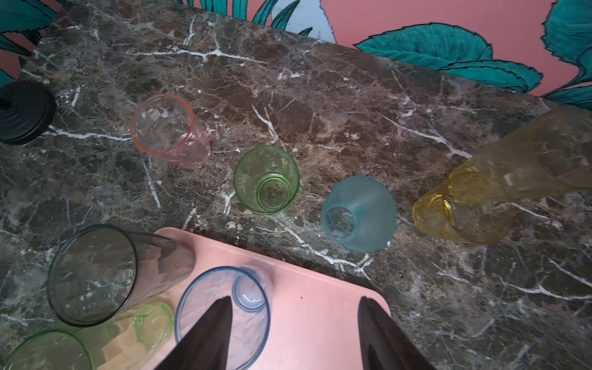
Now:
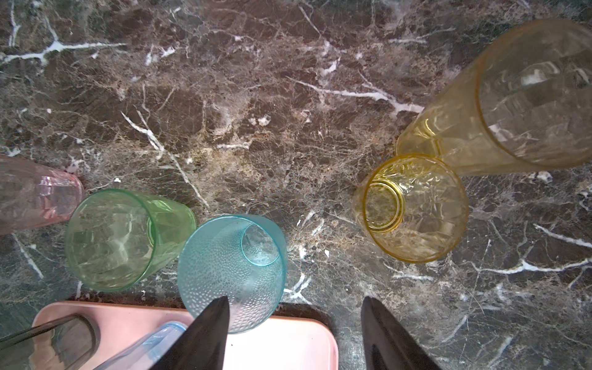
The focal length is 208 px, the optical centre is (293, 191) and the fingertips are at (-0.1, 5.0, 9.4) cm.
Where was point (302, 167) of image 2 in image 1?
[378, 174]
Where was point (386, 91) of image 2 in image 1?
[445, 138]
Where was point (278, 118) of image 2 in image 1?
[365, 137]
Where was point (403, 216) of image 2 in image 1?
[451, 227]
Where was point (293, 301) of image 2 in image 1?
[356, 274]
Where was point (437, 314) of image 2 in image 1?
[470, 312]
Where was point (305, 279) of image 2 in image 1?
[368, 259]
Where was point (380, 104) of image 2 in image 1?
[440, 146]
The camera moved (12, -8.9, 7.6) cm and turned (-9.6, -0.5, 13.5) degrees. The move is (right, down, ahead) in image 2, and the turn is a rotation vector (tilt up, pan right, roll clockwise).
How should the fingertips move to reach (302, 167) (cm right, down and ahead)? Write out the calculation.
Same point in image 1: (378, 174)
Lens distortion: small
With the camera's turn undone = (378, 174) rotated by (9.6, 0.5, -13.5) degrees = (372, 118)
Disparity in x = 372 - 302 = 70 px
Pixels from centre = 372 - 293 = 79 px
Depth = (focal length * move right - pixels from centre * move ahead) / disparity = (208 * 12 - 79 * 7.6) / 70 = (2496 - 600.4) / 70 = 1895.6 / 70 = 27.1 cm
Right of the camera: about 1.2 cm
Down from the camera: about -2.9 cm
From the fingertips = (right, down, depth) - fingertips = (1.2, -2.9, 27.1) - (-0.1, 5.0, 9.4) = (1.3, -7.9, 17.7) cm
If I closed now, would that point be between the fingertips? no
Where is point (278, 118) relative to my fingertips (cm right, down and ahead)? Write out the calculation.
Same point in image 1: (365, 137)
Lens distortion: small
With the camera's turn undone = (365, 137) rotated by (9.6, 0.5, -13.5) degrees = (352, 81)
Disparity in x = 352 - 278 = 74 px
Pixels from centre = 352 - 293 = 59 px
Depth = (focal length * move right - pixels from centre * move ahead) / disparity = (208 * 12 - 59 * 7.6) / 74 = (2496 - 448.4) / 74 = 2047.6 / 74 = 27.7 cm
Right of the camera: about -2.0 cm
Down from the camera: about -9.0 cm
From the fingertips = (right, down, depth) - fingertips = (-2.0, -9.0, 27.7) - (-0.1, 5.0, 9.4) = (-1.9, -14.0, 18.3) cm
If I closed now, would that point be between the fingertips? no
